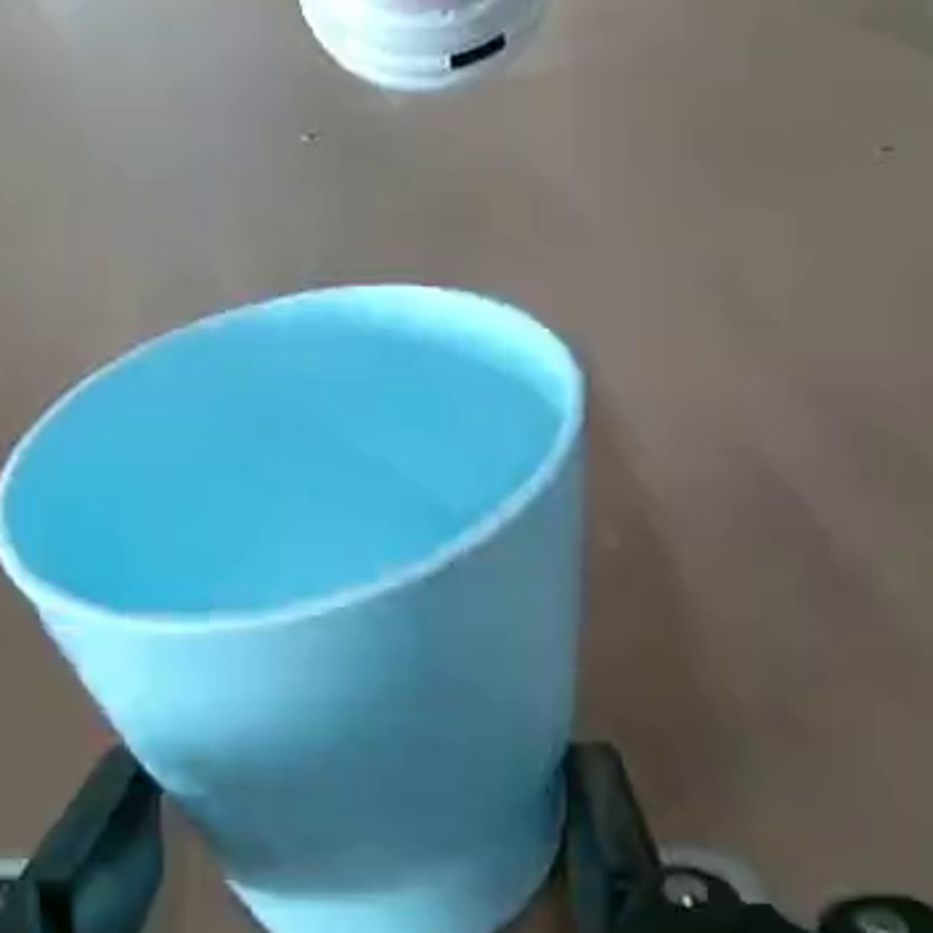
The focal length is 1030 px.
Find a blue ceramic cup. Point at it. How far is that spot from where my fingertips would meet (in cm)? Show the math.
Where the fingertips would meet: pixel (368, 777), depth ≈ 15.6 cm
Blue ceramic cup: pixel (290, 531), depth ≈ 18.3 cm
Forward = object depth − fingertip depth = 18.3 − 15.6 = 2.7 cm
Right of the fingertips ≈ -1.5 cm
Down from the fingertips ≈ -3.4 cm
Total distance = √(forward² + right² + down²) = √(2.7² + (-1.5)² + (-3.4)²) = 4.6 cm
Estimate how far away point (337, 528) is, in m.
0.19
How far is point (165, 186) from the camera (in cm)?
46.3
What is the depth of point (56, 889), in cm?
11.0
